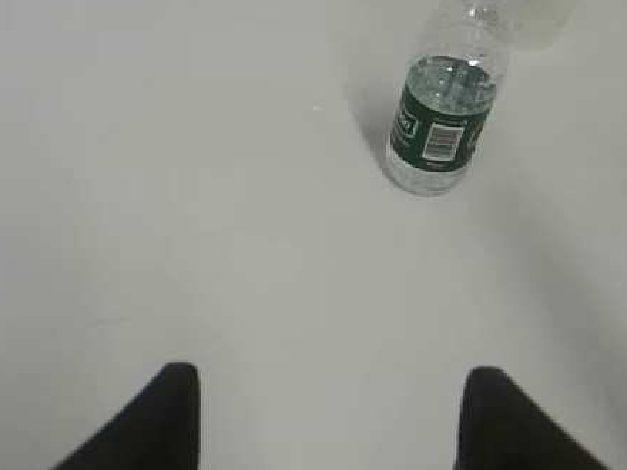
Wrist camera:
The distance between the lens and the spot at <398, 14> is 61 cm.
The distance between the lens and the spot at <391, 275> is 42 cm.
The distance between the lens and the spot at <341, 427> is 36 cm.
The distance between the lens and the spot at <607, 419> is 37 cm.
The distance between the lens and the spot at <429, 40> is 39 cm.
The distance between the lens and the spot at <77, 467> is 9 cm.
